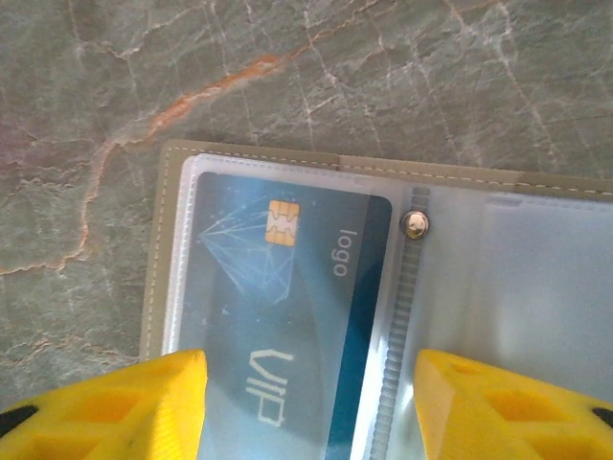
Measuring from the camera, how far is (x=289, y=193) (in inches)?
4.24

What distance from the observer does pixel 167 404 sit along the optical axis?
69mm

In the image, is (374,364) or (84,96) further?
(84,96)

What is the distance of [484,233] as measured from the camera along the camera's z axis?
89 mm

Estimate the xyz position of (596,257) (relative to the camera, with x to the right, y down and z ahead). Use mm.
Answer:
(62, 7, 80)

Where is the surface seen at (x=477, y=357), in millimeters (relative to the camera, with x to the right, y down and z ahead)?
(41, 32, 91)

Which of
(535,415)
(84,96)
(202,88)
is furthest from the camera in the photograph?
(84,96)

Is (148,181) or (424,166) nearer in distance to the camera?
(424,166)

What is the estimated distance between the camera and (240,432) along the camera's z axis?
0.115m

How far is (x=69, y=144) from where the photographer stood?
0.147 metres

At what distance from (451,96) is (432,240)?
0.117 feet

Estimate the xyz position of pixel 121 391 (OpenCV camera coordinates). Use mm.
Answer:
(-36, 31, 71)

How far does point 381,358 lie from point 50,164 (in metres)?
0.149

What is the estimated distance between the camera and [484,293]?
0.090 meters

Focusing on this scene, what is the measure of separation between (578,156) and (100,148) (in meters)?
0.151

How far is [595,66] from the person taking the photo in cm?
8.0

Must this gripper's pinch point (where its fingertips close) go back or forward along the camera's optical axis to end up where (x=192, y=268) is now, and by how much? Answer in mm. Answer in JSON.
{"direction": "forward", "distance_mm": 28}

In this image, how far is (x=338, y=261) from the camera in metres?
0.102

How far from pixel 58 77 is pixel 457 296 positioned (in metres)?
0.167

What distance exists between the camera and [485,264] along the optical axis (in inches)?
3.52

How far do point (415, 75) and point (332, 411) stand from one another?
9.3cm

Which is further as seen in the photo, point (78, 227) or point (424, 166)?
point (78, 227)

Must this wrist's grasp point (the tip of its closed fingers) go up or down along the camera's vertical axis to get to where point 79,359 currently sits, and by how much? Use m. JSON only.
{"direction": "down", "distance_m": 0.018}

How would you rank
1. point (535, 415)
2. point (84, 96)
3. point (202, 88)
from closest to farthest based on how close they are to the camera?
1. point (535, 415)
2. point (202, 88)
3. point (84, 96)

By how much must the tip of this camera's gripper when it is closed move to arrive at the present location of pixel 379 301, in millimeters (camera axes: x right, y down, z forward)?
(18, -15, 6)

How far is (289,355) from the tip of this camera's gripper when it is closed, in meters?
0.017

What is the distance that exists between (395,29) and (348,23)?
0.013m
